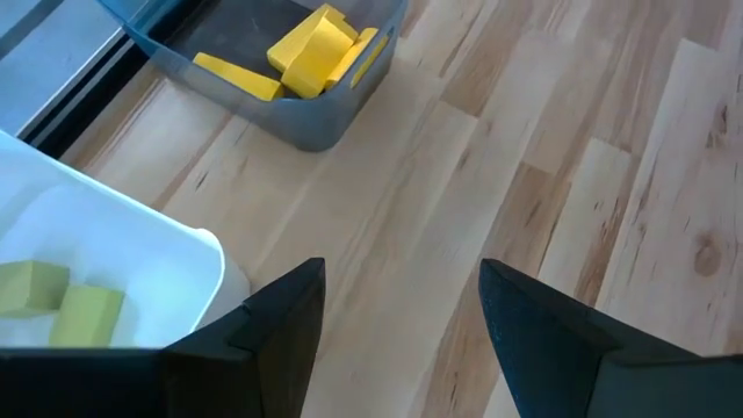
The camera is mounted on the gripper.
Compared with the jaws, the white bin at (141, 251) is off to the left.
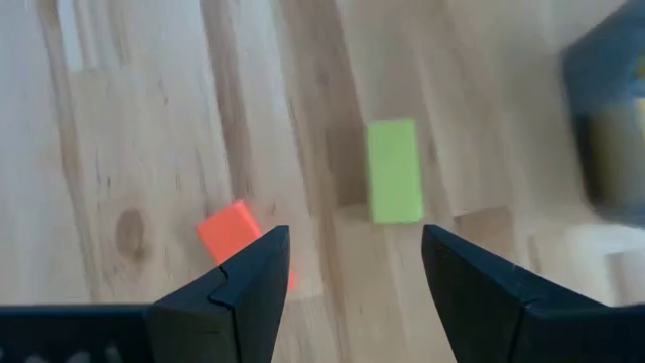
Compared with the jaws, the green bar is off to the right.
